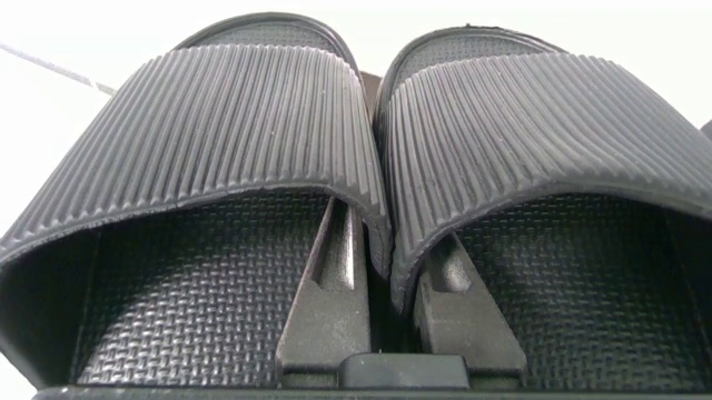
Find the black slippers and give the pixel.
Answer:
(267, 122)

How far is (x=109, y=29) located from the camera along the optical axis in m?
0.380

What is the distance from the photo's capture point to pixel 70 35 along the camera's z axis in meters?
0.380

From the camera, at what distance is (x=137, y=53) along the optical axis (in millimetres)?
361
